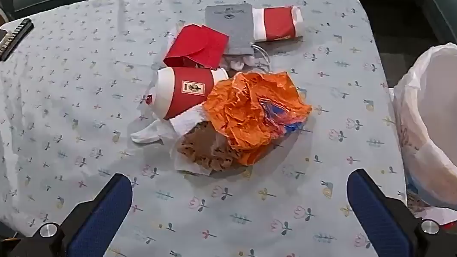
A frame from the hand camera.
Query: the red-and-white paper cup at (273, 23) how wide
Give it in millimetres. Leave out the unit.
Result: 78
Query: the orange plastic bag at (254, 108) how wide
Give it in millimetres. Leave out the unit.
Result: 82
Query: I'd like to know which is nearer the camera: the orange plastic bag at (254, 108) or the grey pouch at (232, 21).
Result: orange plastic bag
